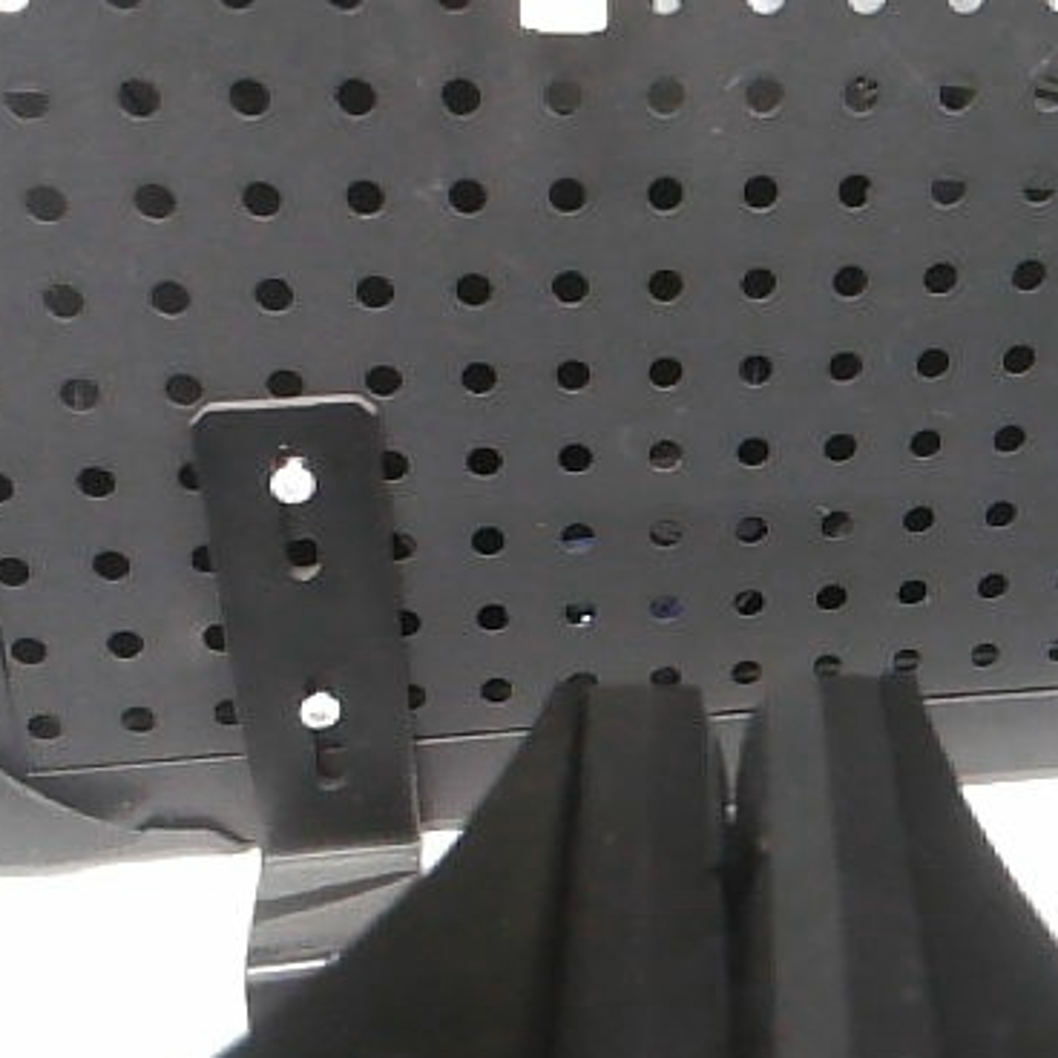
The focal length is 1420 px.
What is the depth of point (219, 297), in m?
0.23
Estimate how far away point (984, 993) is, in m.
0.07
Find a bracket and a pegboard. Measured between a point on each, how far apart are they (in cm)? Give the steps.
Bracket: at (291, 484), depth ≈ 24.0 cm
Pegboard: at (996, 297), depth ≈ 24.8 cm
Difference across the image ≈ 12.5 cm
Depth difference = 24.8 - 24.0 = 0.8 cm
Distance = √(difference across the image² + depth difference²) = √(12.5² + 0.8²) = 12.5 cm
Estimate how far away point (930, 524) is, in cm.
26.6
